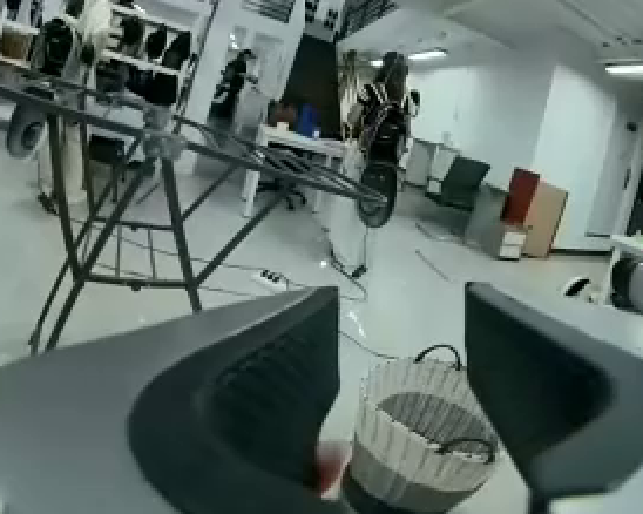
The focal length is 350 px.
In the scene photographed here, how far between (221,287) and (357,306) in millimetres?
763

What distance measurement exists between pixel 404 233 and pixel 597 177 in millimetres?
2954

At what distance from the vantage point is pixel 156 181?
10.477 feet

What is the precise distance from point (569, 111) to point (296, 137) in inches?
132.05

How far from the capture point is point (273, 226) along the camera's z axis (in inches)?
122.07

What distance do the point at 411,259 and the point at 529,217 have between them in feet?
5.565

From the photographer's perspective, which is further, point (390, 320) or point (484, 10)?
point (484, 10)

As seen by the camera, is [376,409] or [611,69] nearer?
[376,409]

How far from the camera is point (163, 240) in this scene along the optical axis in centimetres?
230.3

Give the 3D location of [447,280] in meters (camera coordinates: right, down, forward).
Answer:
(0.980, 0.225, 2.816)

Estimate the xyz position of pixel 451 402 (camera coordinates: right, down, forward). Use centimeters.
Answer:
(38.2, 47.8, 111.8)

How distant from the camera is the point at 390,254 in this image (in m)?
3.105

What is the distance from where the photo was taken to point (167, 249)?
7.244 ft

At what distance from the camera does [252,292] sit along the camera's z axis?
205.1 centimetres

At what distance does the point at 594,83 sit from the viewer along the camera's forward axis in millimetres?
3306

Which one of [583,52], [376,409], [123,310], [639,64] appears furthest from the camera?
[583,52]

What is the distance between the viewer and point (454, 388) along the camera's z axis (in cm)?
110.7

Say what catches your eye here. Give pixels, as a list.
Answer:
- basket (423, 435)
